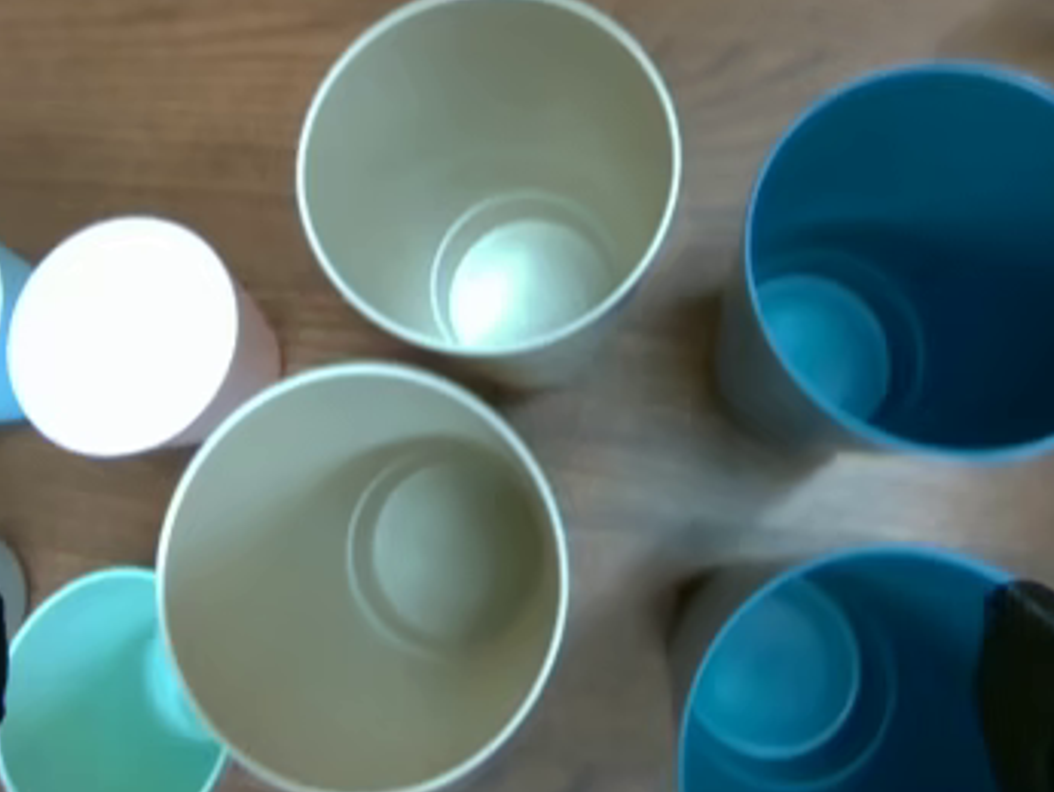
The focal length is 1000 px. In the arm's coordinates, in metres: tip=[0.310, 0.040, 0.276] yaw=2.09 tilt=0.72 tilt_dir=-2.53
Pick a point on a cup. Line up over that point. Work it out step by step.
Cup: at (490, 123)
Going straight down, the gripper lands at: (542, 567)
Gap right in the picture ≈ -0.018 m
Gap up in the picture ≈ 0.131 m
Picture right, in the arm's axes = (cos(yaw), sin(yaw)) = (cos(2.09), sin(2.09)) = (-0.496, 0.868)
Picture up, in the arm's axes = (-sin(yaw), cos(yaw)) = (-0.868, -0.496)
Move = gap right · picture right + gap up · picture up = -0.018 · (-0.496, 0.868) + 0.131 · (-0.868, -0.496) = (-0.105, -0.081) m
Target = tip + move = (0.310, 0.040) + (-0.105, -0.081) = (0.205, -0.041) m
Distance to move = √((-0.105)² + (-0.081)²) = 0.133 m
Lined up already (within 0.02 m)? 0.133 ≥ 0.02, so no
